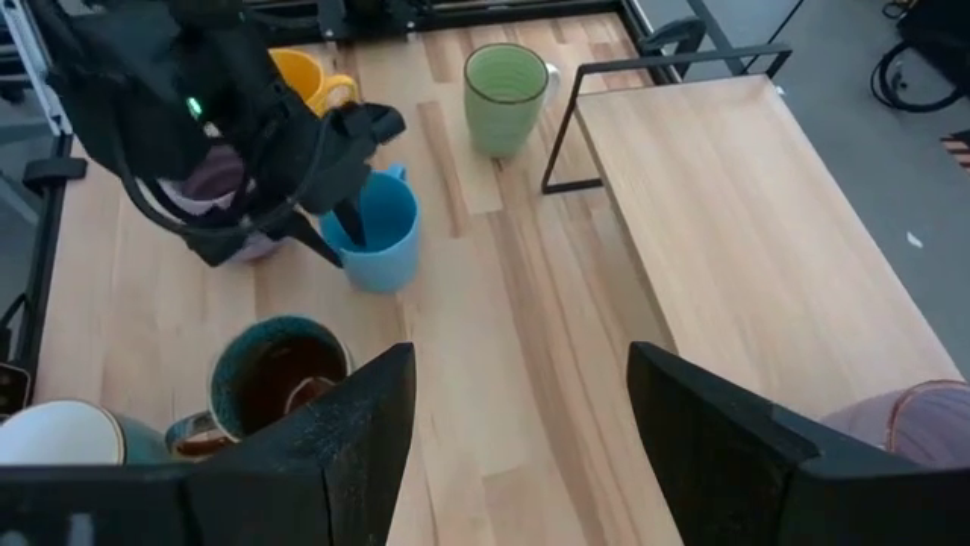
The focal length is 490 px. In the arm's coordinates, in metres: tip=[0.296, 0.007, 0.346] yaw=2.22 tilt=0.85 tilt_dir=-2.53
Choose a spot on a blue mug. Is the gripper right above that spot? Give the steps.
Blue mug: pixel (379, 263)
Spot straight below the gripper: (477, 494)
Gap right in the image ≈ -0.090 m
Gap up in the image ≈ 0.183 m
Image right, in the arm's axes = (cos(yaw), sin(yaw)) = (cos(2.22), sin(2.22)) = (-0.605, 0.797)
Image up, in the arm's axes = (-sin(yaw), cos(yaw)) = (-0.797, -0.605)
Move = gap right × image right + gap up × image up = -0.090 × (-0.605, 0.797) + 0.183 × (-0.797, -0.605) = (-0.091, -0.182) m
Goal = tip + move = (0.296, 0.007) + (-0.091, -0.182) = (0.205, -0.175) m
Distance to move = √((-0.091)² + (-0.182)²) = 0.203 m
Lined up (within 0.02 m)? 0.203 ≥ 0.02, so no
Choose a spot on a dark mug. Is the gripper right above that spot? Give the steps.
Dark mug: pixel (284, 363)
Spot straight below the gripper: (477, 494)
Gap right in the image ≈ -0.165 m
Gap up in the image ≈ 0.097 m
Image right, in the arm's axes = (cos(yaw), sin(yaw)) = (cos(2.22), sin(2.22)) = (-0.605, 0.797)
Image up, in the arm's axes = (-sin(yaw), cos(yaw)) = (-0.797, -0.605)
Move = gap right × image right + gap up × image up = -0.165 × (-0.605, 0.797) + 0.097 × (-0.797, -0.605) = (0.023, -0.190) m
Goal = tip + move = (0.296, 0.007) + (0.023, -0.190) = (0.319, -0.183) m
Distance to move = √(0.023² + (-0.190)²) = 0.191 m
Lined up (within 0.02 m)? 0.191 ≥ 0.02, so no
